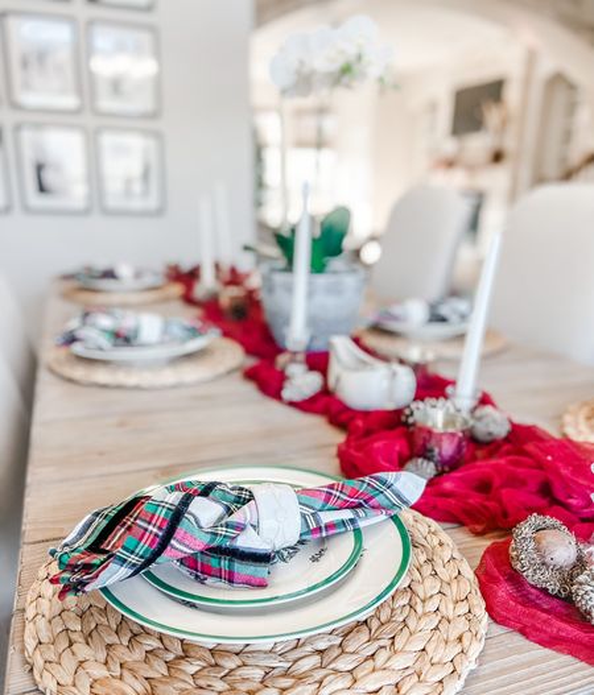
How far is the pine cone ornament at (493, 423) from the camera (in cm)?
66.1
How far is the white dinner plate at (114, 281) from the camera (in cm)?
163.3
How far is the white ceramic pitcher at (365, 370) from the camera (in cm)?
74.5
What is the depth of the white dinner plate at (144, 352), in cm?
93.3
